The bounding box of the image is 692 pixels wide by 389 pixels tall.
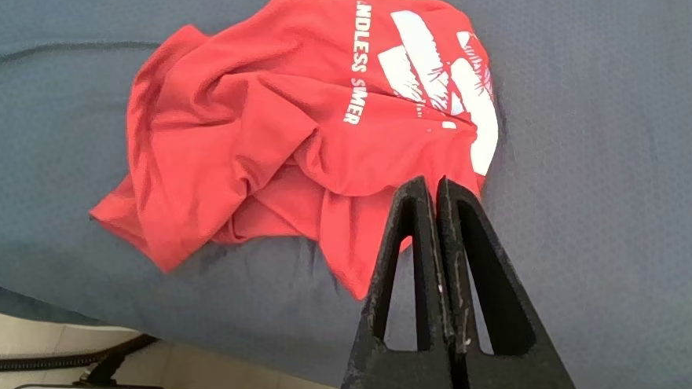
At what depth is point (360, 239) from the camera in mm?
374

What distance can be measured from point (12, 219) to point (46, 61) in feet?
0.422

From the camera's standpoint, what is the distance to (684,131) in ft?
1.351

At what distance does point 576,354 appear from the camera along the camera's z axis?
1.261 feet

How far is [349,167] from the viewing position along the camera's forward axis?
1.177 feet

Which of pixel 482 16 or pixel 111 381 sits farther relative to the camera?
pixel 111 381

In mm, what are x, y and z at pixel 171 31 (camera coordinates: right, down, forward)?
(-147, -138, 440)

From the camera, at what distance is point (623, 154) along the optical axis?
1.331 ft

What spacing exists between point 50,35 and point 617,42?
0.491 m

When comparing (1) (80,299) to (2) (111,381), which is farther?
(2) (111,381)

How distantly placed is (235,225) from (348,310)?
4.25 inches

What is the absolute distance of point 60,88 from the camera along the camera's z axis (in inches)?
16.52

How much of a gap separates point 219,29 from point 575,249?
348mm

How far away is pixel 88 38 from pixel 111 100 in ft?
0.189

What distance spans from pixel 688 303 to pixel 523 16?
0.285m

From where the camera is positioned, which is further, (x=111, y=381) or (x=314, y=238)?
(x=111, y=381)

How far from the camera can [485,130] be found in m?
0.375

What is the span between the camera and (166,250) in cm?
36.8

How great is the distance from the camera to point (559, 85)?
429mm

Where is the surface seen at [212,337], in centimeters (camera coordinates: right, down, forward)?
(-11.5, 12.4, 44.6)

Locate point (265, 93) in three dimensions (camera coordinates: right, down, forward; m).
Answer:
(-0.057, -0.072, 0.366)
